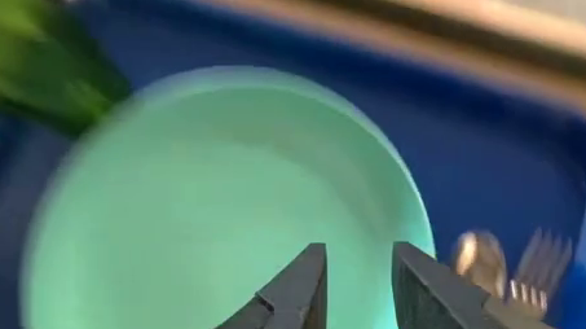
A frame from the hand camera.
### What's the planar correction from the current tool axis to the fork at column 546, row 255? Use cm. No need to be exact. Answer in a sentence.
The in-plane displacement from the gripper axis to the fork at column 546, row 255 amounts to 14 cm to the right and 9 cm down.

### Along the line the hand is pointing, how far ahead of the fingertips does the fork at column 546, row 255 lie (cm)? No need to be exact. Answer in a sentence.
Only counting the approach direction, the fork at column 546, row 255 is forward of the fingertip plane by 16 cm.

